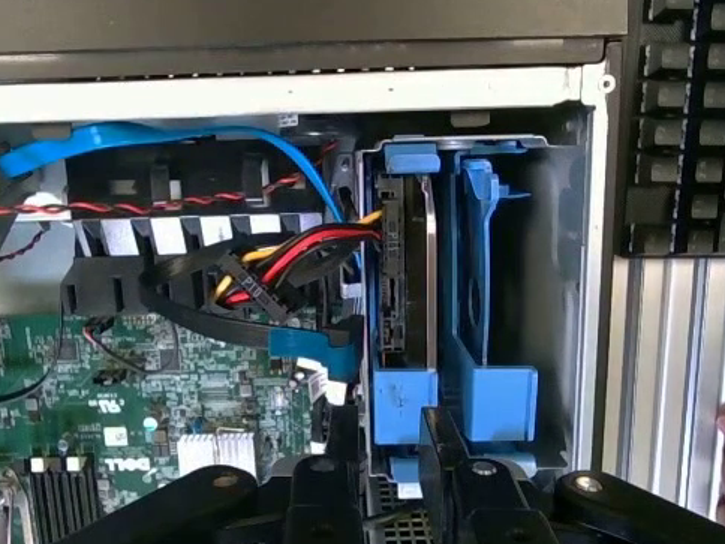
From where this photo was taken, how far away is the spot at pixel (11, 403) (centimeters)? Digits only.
34.1
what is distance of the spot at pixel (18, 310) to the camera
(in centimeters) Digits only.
34.1
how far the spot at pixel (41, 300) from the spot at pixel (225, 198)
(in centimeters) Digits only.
18.2
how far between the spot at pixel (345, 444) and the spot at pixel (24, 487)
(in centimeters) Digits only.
31.8
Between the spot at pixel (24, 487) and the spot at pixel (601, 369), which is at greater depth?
spot at pixel (24, 487)
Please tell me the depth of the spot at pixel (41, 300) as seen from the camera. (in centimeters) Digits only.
34.1
